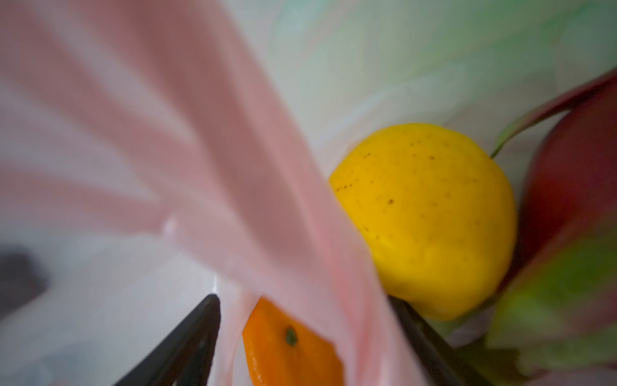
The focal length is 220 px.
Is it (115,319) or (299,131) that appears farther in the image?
(115,319)

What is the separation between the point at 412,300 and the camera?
3.09 inches

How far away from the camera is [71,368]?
0.260m

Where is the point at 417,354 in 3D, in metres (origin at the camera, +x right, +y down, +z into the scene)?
(0.039, 0.054, 0.072)

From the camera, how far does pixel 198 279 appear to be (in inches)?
7.97

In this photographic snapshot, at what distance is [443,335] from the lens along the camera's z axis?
10.7 cm

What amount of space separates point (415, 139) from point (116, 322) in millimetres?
336

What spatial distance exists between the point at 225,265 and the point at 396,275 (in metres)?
0.154

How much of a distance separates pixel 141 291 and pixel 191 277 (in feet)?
0.249

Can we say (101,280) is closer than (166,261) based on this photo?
No

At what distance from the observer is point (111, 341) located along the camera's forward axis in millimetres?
238

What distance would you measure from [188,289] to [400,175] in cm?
21.4

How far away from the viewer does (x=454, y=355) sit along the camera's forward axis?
0.061m

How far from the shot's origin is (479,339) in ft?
0.328

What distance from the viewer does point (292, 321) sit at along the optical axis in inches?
4.43

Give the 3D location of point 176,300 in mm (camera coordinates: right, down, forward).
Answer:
(-119, 107, 209)

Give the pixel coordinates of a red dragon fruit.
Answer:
(574,168)

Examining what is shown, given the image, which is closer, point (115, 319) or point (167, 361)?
point (167, 361)
